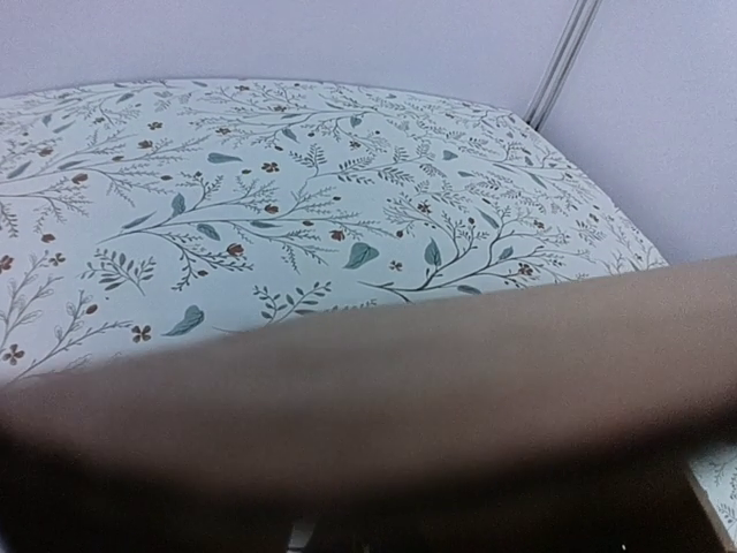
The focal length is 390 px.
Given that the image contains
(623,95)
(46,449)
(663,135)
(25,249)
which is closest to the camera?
(46,449)

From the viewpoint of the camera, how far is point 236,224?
0.905 feet

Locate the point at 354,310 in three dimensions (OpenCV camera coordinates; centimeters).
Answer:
(-0.7, 2.5, 24.7)

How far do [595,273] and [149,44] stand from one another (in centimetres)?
59.1

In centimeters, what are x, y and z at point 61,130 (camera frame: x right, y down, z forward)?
(-31.6, -14.6, 30.6)

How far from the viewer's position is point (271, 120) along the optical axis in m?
0.400

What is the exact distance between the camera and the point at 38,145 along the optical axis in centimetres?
28.3

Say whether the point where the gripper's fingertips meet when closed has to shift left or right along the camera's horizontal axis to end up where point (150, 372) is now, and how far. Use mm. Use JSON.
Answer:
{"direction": "left", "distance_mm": 114}

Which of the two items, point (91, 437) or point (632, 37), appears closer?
point (91, 437)

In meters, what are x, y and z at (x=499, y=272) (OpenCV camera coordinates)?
(0.112, 0.001, 0.314)

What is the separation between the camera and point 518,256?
13.33 inches

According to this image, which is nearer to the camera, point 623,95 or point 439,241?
point 439,241

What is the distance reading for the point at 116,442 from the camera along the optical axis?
14.5 centimetres

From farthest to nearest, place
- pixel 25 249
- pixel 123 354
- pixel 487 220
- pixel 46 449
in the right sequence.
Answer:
1. pixel 487 220
2. pixel 25 249
3. pixel 123 354
4. pixel 46 449

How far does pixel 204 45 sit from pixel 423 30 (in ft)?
1.037

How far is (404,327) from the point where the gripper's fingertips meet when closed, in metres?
0.148

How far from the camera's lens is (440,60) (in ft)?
1.830

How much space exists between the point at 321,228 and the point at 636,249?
1.345 feet

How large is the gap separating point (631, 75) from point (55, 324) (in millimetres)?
783

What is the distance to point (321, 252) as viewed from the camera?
0.277 metres

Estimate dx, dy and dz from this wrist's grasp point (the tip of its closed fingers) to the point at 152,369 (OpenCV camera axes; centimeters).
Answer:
(-11.4, 0.0, 9.2)

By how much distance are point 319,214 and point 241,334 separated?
0.411 ft

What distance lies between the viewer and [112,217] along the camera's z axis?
0.813 ft

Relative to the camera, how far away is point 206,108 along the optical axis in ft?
1.285

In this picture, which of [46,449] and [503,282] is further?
[503,282]

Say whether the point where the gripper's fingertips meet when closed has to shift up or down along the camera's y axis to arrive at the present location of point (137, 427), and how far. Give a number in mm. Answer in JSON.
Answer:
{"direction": "down", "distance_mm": 23}

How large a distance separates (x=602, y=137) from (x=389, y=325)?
58.1 cm
